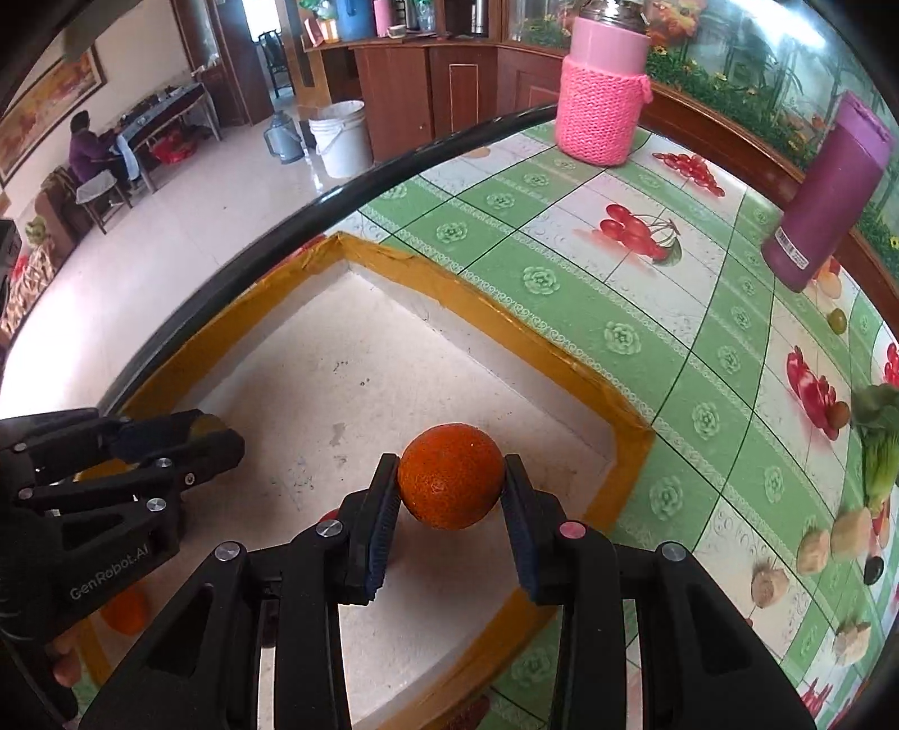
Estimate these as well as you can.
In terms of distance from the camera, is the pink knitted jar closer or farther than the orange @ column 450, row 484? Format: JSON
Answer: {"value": "farther"}
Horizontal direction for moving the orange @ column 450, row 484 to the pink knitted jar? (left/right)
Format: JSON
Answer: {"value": "right"}
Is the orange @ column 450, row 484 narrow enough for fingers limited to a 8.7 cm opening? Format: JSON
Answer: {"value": true}
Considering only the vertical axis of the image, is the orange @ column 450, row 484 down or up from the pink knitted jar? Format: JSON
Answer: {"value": "down"}
